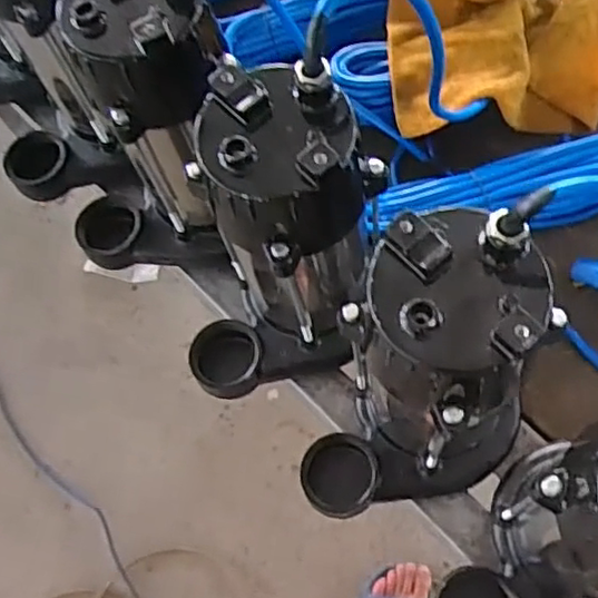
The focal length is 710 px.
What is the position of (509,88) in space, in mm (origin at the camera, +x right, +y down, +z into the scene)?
(170, -170, 560)

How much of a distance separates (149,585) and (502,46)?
3.504 feet

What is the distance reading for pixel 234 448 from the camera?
1.41 m

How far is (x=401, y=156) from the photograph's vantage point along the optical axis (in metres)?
0.61

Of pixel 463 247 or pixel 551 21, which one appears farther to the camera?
pixel 551 21

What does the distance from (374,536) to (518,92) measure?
0.97 m

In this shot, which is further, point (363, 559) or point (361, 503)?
point (363, 559)

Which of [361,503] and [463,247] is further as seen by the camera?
[361,503]

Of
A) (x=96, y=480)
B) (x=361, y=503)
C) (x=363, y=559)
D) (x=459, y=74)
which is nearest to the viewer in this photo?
(x=361, y=503)

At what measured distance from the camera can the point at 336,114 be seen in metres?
0.39

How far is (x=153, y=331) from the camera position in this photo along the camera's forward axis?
1.52 meters

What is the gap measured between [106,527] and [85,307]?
0.46 metres

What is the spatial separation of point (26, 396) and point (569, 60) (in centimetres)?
119.4

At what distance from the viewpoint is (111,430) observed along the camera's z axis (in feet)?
4.82

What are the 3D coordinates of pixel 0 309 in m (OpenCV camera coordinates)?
(-0.611, 0.020, 1.494)

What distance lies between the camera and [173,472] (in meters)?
1.47

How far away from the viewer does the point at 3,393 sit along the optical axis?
1435 mm

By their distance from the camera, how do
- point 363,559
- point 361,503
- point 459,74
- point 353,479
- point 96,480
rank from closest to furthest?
point 361,503 < point 353,479 < point 459,74 < point 363,559 < point 96,480

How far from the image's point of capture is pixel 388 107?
0.60 m

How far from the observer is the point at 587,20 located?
0.58m

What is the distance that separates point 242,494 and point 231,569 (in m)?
0.17

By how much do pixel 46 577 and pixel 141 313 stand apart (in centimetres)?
52.0

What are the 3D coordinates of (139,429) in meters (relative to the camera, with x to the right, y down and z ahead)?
(-0.324, 0.265, 1.475)
